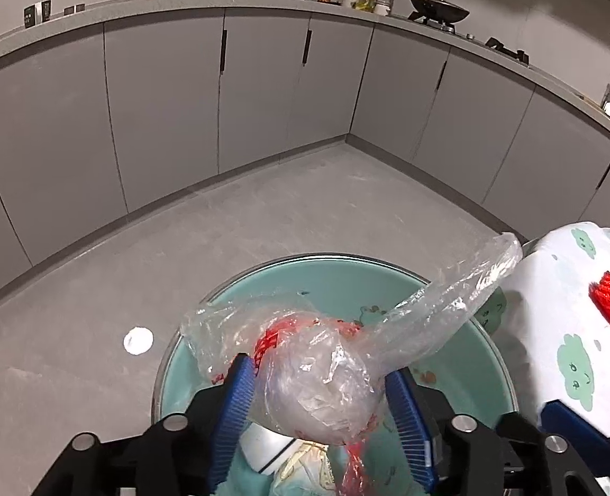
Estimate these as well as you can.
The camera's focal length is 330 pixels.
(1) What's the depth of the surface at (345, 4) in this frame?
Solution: approximately 142.7 cm
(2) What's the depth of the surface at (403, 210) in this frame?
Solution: approximately 139.9 cm
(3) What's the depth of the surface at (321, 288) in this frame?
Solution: approximately 25.3 cm
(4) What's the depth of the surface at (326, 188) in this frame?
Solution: approximately 143.4 cm
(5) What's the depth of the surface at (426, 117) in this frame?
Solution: approximately 138.8 cm
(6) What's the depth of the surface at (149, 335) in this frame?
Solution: approximately 80.5 cm
